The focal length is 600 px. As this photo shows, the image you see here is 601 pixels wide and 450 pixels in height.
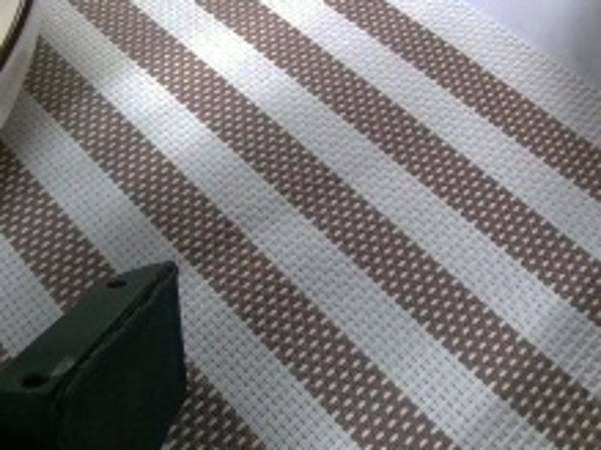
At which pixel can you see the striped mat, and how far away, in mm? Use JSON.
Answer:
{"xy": [371, 278], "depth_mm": 109}

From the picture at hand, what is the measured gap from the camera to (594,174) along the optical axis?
118 mm

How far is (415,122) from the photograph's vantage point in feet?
0.423

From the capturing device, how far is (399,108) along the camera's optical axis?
13.1 centimetres

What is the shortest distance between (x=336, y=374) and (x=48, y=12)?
0.385 ft

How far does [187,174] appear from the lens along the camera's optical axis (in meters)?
0.126

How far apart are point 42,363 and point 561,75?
121 mm

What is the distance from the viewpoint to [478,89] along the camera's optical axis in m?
0.133

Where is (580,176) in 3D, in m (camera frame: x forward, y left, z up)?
(0.118, -0.057, 0.010)

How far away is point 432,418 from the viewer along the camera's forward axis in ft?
0.310

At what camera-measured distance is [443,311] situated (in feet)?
0.342

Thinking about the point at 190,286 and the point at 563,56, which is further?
the point at 563,56

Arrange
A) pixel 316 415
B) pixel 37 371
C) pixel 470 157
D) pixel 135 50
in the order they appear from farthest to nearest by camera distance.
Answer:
pixel 135 50 → pixel 470 157 → pixel 316 415 → pixel 37 371

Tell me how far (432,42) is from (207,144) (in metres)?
0.058

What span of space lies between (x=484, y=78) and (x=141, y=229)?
82mm

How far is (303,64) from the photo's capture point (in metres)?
0.141

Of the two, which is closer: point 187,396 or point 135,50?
point 187,396

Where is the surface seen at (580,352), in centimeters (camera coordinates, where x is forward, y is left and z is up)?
(9.8, -4.9, -2.2)
